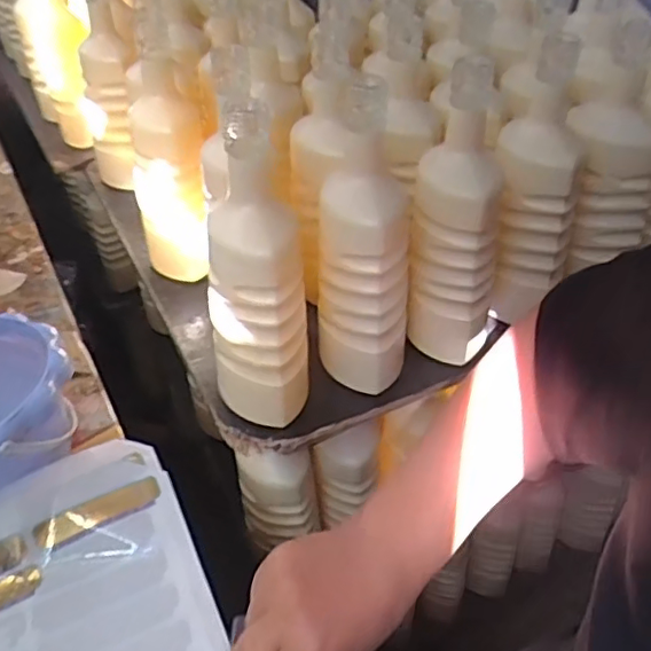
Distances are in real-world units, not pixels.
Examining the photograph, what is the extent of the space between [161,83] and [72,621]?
45.0cm

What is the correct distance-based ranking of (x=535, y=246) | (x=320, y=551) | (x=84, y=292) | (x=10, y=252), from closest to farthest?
(x=320, y=551), (x=535, y=246), (x=10, y=252), (x=84, y=292)

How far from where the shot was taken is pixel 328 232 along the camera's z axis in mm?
503

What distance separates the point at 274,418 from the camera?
55.0cm

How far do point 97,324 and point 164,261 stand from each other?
544mm

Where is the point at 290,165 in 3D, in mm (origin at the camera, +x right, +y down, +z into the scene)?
(-32, -148, 620)

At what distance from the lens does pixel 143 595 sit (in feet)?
1.543

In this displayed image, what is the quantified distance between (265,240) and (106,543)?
0.836 ft

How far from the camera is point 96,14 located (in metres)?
0.770

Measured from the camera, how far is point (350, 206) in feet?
1.553

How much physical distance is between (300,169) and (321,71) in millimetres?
88

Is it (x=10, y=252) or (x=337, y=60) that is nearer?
(x=337, y=60)

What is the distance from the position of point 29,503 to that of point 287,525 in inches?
10.09

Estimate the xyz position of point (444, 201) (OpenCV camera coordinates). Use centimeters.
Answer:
(8.9, -9.3, 50.5)

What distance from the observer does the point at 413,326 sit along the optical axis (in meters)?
0.609

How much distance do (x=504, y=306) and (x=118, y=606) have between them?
1.351 ft

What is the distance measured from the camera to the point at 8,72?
50.87 inches

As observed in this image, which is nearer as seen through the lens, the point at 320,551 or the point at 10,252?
the point at 320,551

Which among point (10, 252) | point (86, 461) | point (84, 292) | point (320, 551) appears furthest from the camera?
point (84, 292)

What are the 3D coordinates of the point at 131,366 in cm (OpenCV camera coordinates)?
(-36.0, 7.5, 124.4)

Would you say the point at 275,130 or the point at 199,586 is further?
the point at 275,130

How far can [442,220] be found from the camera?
1.685 feet

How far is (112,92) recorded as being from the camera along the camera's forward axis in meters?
0.785
